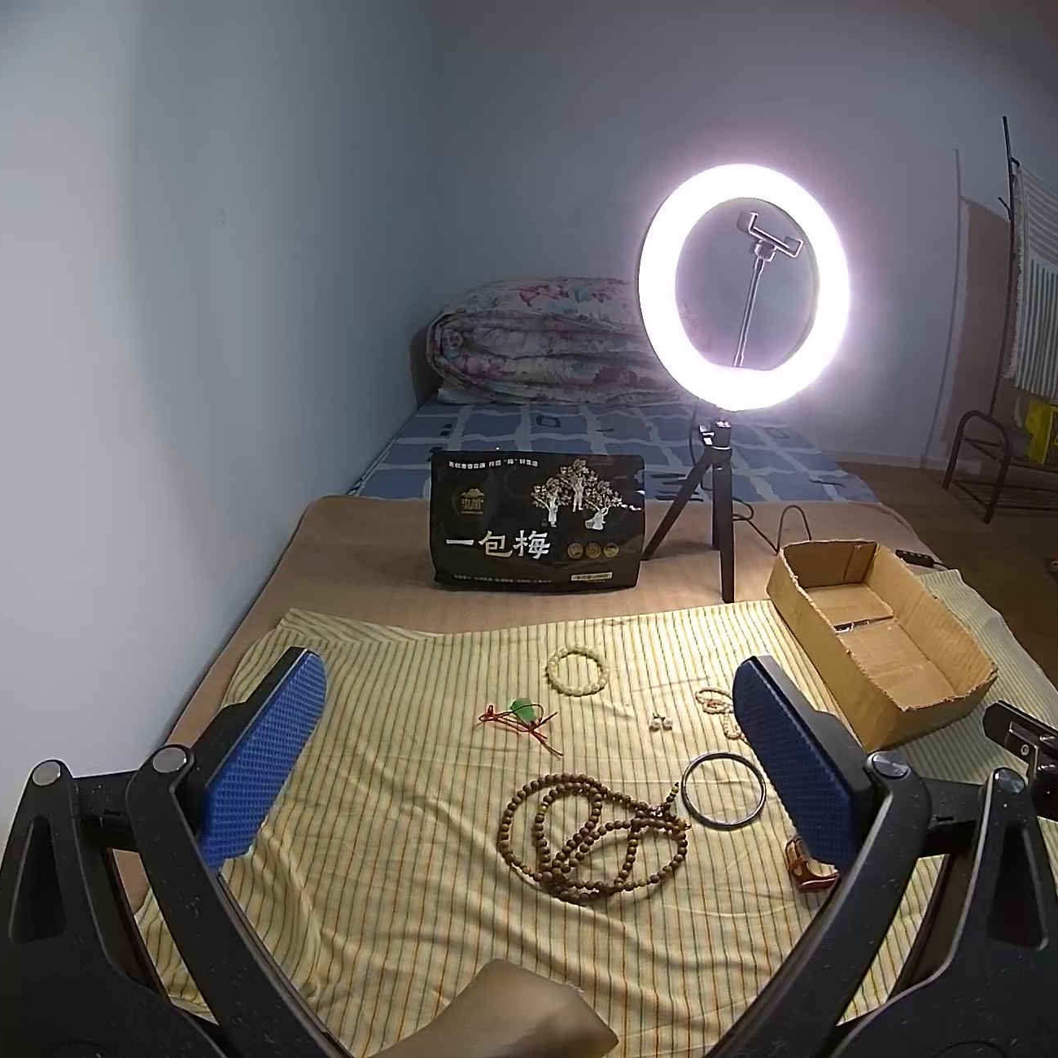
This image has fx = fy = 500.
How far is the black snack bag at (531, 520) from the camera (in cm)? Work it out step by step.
Actual size ≈ 23.3 cm
Edge pixels: (430, 518), (644, 524)
Size in the image = √((644 - 430)² + (524 - 518)²) = 214 px
Depth = focal length · actual size / size in the image = 500 · 23.3 / 214 = 54.4 cm
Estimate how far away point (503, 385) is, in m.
1.26
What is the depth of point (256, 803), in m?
0.07
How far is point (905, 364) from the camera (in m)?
1.61
